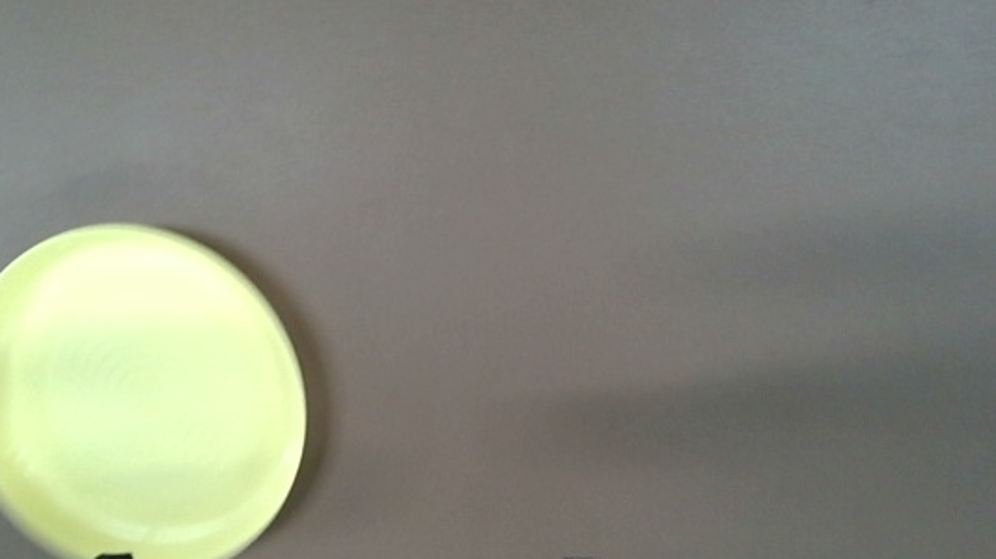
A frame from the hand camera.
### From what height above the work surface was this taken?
13.7 inches.

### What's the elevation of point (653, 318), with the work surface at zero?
0.0 inches.

